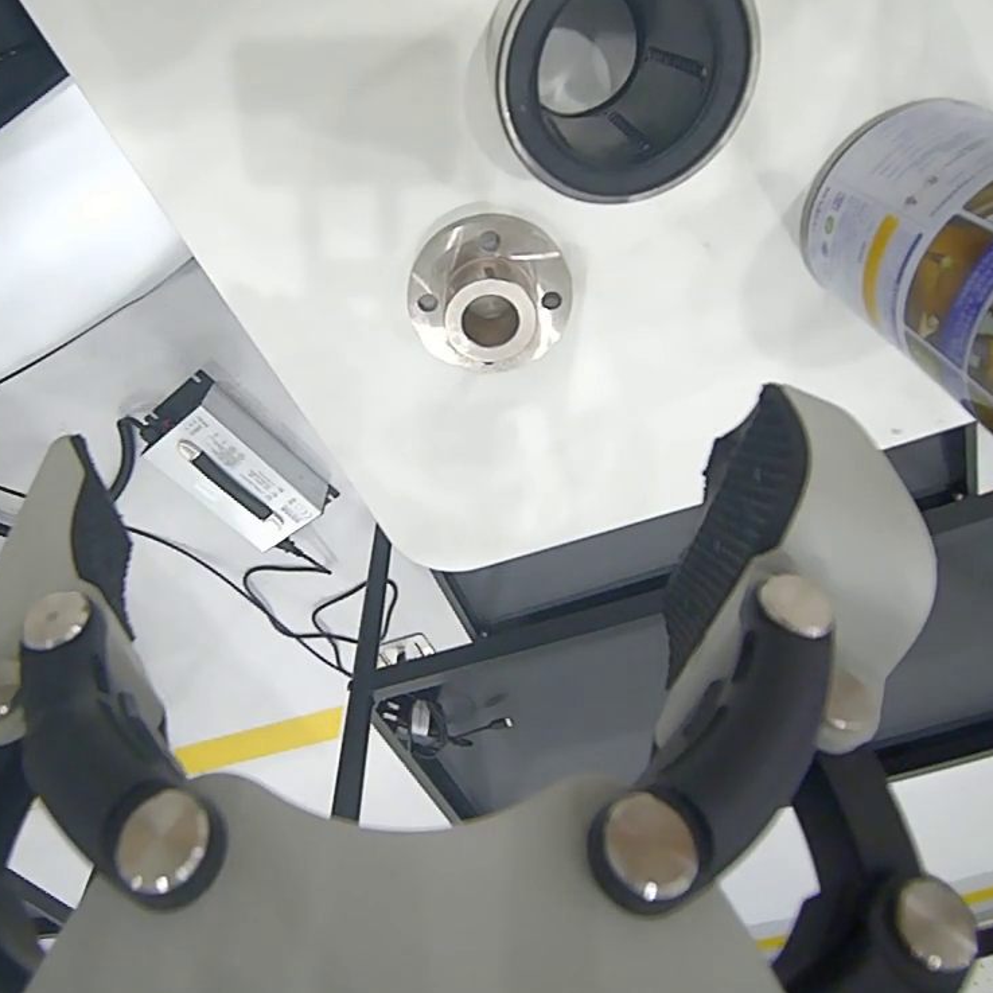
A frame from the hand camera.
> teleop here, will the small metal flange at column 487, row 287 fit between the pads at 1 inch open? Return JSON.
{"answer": false}
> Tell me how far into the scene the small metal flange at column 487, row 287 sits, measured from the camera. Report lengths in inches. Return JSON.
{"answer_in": 7.9}
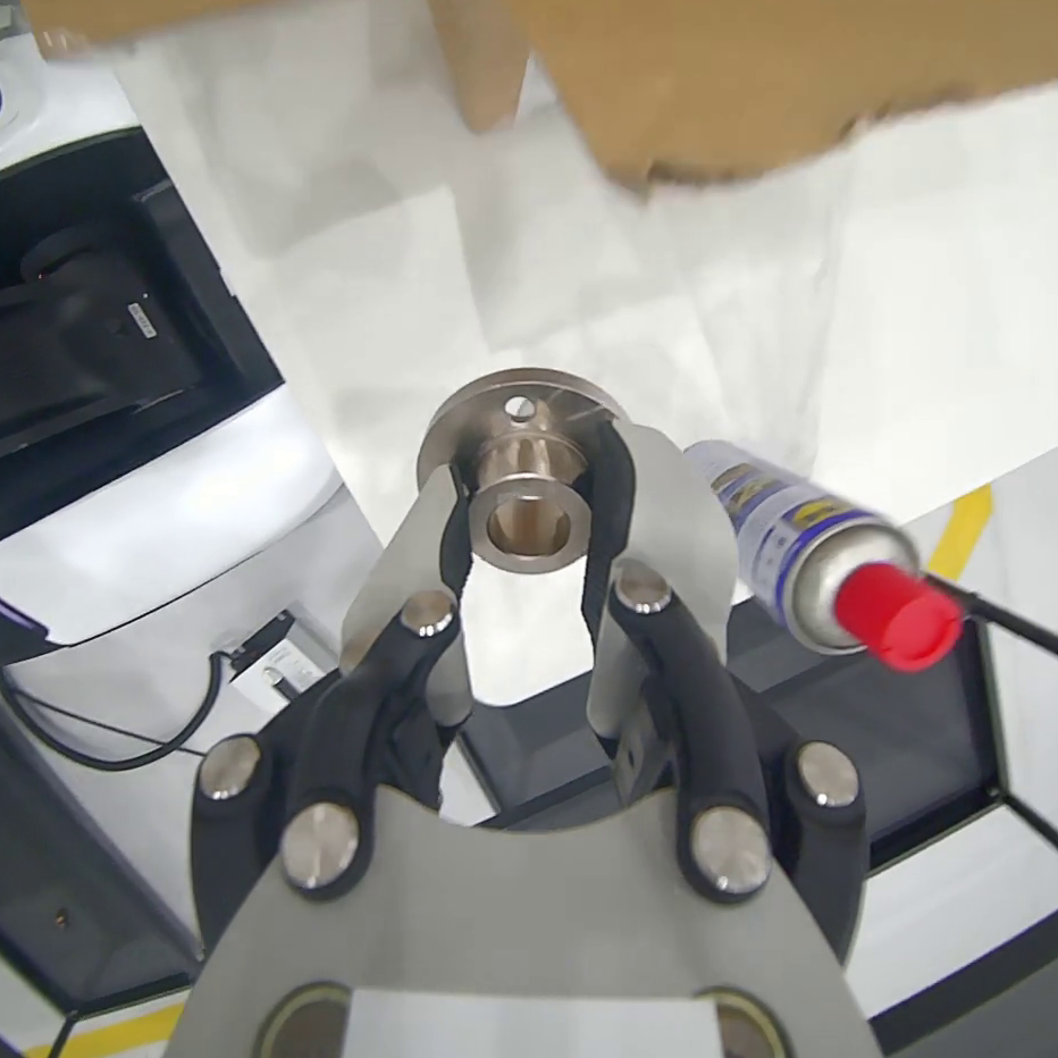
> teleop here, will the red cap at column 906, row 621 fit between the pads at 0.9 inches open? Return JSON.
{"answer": false}
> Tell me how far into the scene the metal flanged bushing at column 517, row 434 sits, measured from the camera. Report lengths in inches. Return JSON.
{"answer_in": 4.9}
